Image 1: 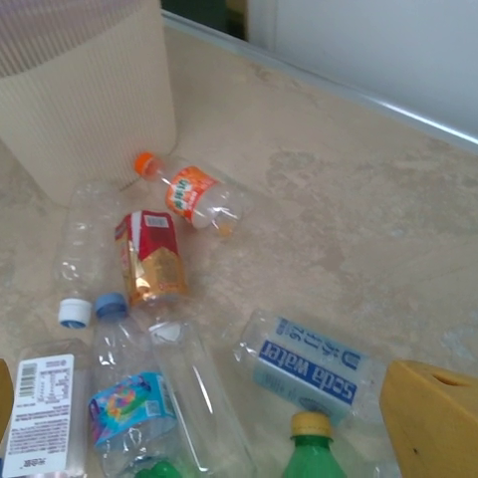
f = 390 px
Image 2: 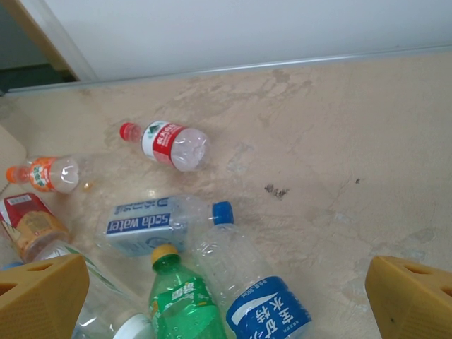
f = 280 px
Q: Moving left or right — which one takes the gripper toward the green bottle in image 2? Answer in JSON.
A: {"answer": "left"}
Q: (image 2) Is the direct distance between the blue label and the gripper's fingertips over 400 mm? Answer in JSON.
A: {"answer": false}
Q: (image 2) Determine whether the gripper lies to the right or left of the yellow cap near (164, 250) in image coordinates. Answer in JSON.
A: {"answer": "right"}
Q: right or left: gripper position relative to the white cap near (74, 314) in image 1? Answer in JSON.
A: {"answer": "right"}
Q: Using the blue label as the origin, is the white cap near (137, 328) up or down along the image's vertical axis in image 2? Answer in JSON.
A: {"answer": "down"}
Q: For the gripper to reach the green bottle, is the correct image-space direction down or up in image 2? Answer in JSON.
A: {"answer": "down"}
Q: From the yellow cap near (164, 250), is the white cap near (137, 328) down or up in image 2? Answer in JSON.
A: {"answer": "down"}
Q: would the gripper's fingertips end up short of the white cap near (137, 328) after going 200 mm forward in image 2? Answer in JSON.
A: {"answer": false}
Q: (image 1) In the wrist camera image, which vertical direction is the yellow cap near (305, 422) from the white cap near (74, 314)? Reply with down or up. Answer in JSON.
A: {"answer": "down"}
